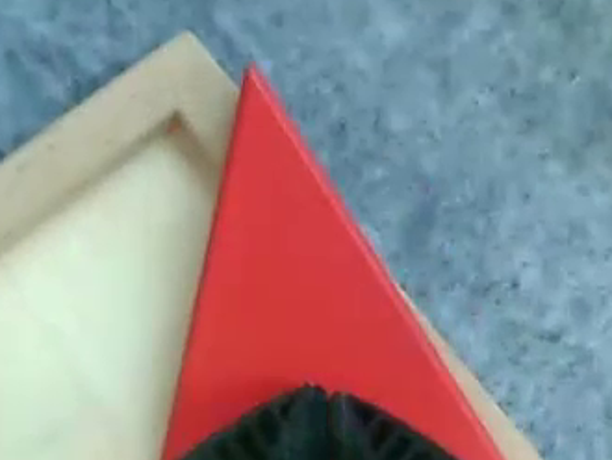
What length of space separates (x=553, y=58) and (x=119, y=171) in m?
0.074

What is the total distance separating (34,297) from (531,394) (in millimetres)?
80

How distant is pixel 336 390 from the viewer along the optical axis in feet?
0.399

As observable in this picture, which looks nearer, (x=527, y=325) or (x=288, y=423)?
(x=288, y=423)

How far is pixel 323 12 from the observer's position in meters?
0.139

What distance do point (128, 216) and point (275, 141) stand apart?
27 mm

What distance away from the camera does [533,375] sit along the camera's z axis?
0.448 feet

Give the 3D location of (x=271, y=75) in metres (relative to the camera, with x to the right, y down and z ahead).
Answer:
(-0.005, -0.025, 0.138)

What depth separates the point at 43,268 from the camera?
0.131m

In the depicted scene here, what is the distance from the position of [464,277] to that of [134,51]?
64 mm

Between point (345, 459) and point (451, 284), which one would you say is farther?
point (451, 284)

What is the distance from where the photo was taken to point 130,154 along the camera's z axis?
0.428 feet

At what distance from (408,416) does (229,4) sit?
7.1 cm

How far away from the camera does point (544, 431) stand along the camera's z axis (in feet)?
0.446

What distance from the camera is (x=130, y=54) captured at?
137 millimetres

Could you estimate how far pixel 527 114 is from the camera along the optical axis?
5.51 inches

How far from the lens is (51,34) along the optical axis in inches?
5.36

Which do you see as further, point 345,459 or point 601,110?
point 601,110

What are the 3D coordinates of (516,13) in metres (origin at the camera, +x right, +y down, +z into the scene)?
(0.036, -0.037, 0.141)

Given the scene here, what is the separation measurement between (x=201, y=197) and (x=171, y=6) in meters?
0.031

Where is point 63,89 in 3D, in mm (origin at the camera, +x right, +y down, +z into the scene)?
(-37, -22, 136)
